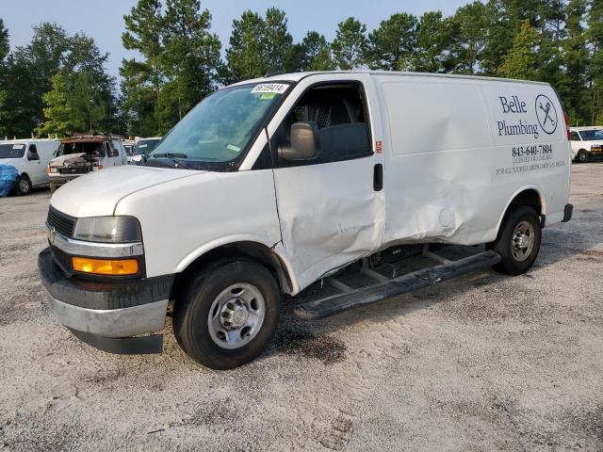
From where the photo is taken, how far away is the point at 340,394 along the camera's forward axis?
10.6ft

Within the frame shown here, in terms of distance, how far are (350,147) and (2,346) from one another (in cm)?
337

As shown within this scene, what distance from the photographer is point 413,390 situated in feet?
10.7

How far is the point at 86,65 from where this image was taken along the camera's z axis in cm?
6681

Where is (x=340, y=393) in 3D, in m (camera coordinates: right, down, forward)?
(0.27, 1.14, 3.25)

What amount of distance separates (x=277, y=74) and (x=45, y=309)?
3.27 m

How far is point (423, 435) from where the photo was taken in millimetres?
2789

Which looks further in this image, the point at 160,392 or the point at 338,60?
the point at 338,60

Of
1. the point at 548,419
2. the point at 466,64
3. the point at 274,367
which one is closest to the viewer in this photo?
the point at 548,419

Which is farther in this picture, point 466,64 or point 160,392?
point 466,64

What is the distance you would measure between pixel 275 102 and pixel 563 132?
4.19 meters

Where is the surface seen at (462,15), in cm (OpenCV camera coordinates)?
(1838, -2409, 5466)

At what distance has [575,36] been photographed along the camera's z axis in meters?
57.3

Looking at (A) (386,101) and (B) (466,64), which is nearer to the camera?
(A) (386,101)

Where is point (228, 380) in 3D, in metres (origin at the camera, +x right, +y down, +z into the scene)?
(-0.52, 1.11, 3.41)

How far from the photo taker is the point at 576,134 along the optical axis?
87.3 ft

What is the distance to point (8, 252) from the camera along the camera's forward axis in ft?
24.3

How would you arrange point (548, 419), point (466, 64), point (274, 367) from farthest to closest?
point (466, 64)
point (274, 367)
point (548, 419)

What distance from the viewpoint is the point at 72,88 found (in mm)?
51250

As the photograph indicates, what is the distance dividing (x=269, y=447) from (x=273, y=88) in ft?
8.47

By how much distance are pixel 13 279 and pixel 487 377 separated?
5.53m

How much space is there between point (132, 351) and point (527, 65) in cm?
5007

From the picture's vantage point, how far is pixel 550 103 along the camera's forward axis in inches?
228
